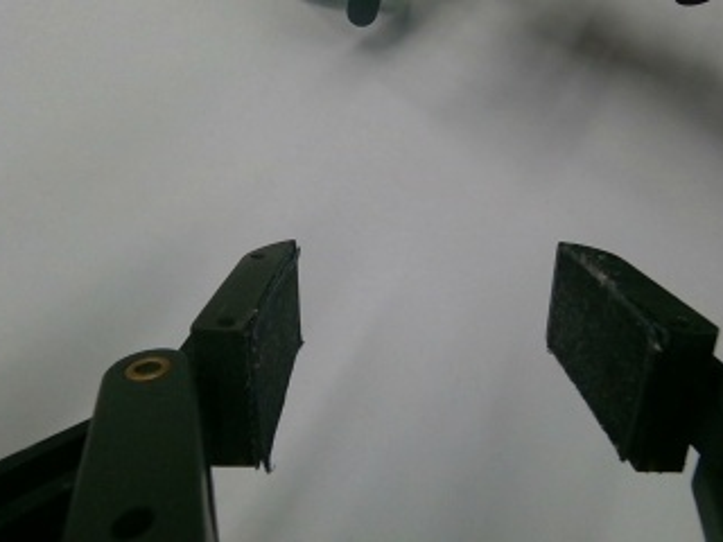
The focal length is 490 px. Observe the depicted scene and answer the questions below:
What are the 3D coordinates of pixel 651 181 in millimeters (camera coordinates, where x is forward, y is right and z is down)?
(265, 161, -49)

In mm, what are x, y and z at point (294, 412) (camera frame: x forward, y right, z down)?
(176, -24, 50)

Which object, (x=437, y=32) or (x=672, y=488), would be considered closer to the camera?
(x=672, y=488)

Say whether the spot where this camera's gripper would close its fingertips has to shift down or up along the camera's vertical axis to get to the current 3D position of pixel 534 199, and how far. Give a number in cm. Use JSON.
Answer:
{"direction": "up", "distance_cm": 3.8}

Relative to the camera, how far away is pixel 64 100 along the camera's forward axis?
213 mm

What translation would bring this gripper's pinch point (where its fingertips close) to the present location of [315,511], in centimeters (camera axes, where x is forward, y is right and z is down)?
(5.2, -2.9, 7.8)

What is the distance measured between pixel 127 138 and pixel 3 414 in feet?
0.379

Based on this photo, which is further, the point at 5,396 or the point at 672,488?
the point at 672,488

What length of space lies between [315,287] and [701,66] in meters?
0.310

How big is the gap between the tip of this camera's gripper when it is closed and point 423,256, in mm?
105

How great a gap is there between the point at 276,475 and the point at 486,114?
20.5 cm

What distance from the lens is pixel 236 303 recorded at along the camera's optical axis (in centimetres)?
7.9

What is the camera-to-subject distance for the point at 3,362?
0.539ft

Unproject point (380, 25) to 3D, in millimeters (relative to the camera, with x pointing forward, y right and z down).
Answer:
(274, 11, -138)

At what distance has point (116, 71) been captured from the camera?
0.737ft

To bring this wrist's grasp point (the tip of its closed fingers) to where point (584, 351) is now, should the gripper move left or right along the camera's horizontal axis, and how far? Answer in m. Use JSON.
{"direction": "right", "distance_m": 0.028}

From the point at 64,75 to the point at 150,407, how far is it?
21.4 centimetres

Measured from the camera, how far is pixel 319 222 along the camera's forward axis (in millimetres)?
212

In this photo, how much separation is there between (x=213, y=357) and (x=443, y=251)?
6.24 inches

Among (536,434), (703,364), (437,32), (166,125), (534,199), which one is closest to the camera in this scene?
(703,364)

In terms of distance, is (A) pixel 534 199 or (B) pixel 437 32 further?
(B) pixel 437 32

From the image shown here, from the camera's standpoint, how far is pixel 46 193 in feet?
0.633

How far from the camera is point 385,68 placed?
261 mm

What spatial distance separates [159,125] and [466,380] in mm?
171

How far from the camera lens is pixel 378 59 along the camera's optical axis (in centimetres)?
26.2

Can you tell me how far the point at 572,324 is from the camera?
9.6cm

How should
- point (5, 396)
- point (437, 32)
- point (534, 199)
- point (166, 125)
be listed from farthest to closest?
point (437, 32), point (534, 199), point (166, 125), point (5, 396)
